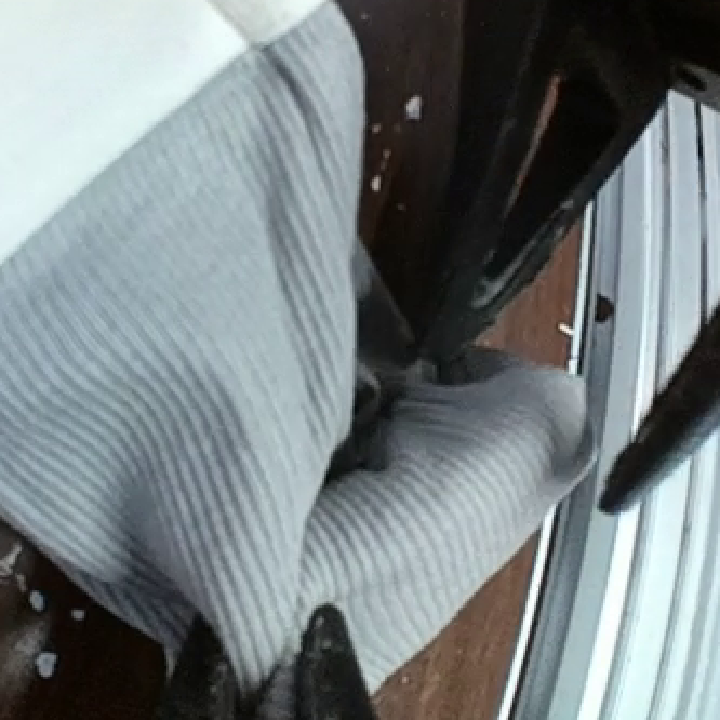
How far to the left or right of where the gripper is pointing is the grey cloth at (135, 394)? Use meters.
Left: 0.015 metres
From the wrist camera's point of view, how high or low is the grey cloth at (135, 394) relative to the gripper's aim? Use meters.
Up: 0.041 metres
